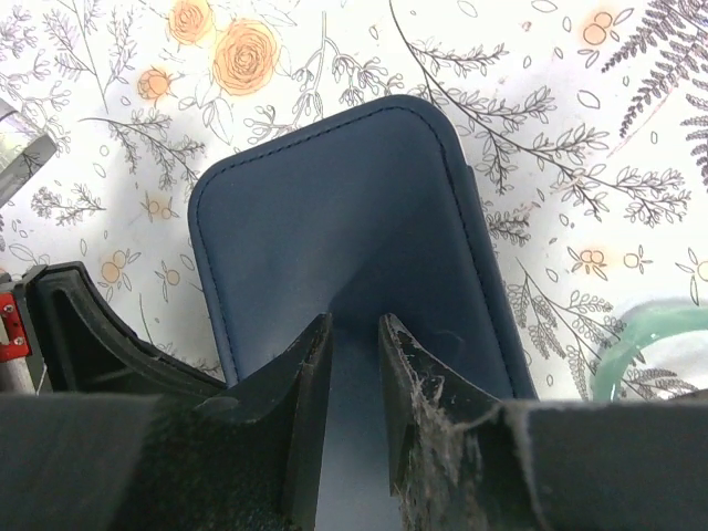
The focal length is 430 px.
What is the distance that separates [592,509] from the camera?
3.0 centimetres

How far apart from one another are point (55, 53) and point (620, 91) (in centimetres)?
30.1

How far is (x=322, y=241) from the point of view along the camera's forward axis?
5.93 inches

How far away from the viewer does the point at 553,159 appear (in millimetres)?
182

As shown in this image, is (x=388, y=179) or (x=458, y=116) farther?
(x=458, y=116)

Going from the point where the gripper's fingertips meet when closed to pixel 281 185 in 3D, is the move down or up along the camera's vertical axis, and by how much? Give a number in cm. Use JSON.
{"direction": "up", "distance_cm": 4.9}

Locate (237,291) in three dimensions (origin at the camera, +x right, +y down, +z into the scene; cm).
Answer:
(-4.5, 0.8, 16.0)

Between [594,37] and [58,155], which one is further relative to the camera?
[58,155]

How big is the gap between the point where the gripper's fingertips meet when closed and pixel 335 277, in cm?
1.8

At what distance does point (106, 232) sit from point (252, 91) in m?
0.116

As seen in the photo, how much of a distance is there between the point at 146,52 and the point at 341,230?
177 millimetres

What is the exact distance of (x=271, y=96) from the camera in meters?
0.216

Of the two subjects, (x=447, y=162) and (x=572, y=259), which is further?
(x=572, y=259)

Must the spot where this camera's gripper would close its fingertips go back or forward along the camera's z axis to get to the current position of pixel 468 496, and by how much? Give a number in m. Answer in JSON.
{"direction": "back", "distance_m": 0.107}

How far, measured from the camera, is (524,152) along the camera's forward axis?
0.606 ft

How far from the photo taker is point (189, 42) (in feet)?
0.749

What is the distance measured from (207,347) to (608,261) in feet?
0.637

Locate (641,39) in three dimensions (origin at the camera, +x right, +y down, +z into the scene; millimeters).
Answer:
(114, -93, 172)

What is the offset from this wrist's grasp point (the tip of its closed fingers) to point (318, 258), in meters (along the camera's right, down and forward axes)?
(-0.013, -0.023, 0.002)

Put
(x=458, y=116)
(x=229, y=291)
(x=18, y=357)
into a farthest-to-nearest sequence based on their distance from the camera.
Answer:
(x=458, y=116), (x=229, y=291), (x=18, y=357)

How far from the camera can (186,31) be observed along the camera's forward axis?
0.229 metres

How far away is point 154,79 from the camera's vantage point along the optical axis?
9.23 inches

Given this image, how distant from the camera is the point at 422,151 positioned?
14.0cm

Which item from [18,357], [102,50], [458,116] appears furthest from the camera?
[102,50]

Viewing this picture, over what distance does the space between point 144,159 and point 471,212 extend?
188 millimetres

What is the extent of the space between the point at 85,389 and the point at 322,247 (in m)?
0.094

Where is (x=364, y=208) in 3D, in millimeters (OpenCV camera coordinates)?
(2, -21, 146)
